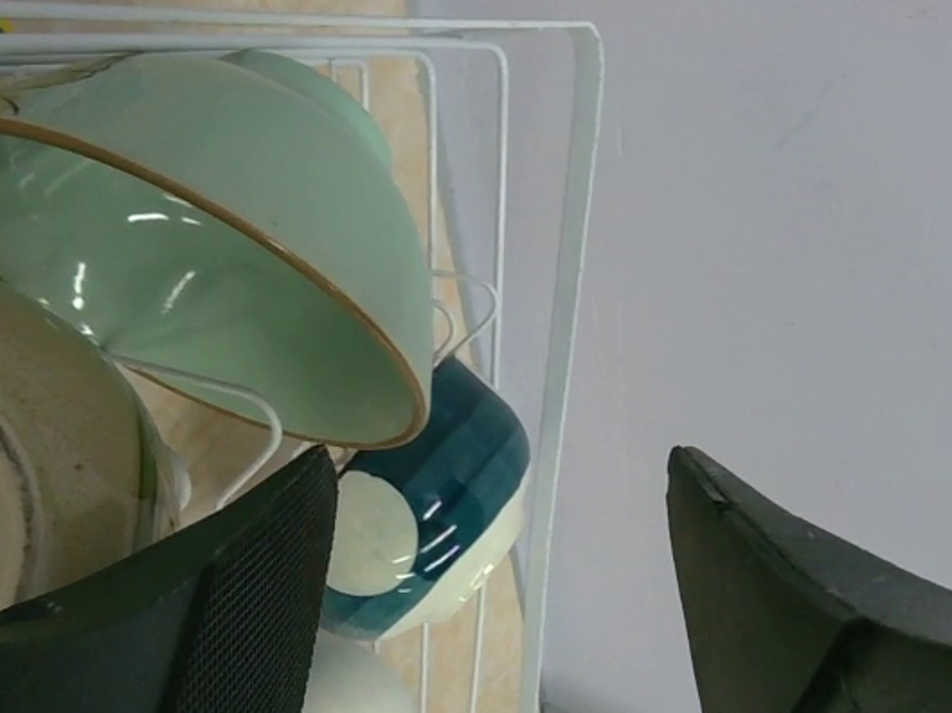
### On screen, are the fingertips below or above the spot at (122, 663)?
above

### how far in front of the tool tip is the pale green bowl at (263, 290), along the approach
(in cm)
6.5

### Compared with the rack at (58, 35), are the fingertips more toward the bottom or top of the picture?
bottom

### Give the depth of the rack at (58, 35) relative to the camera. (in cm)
21.5

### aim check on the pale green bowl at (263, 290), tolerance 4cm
no

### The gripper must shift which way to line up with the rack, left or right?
left

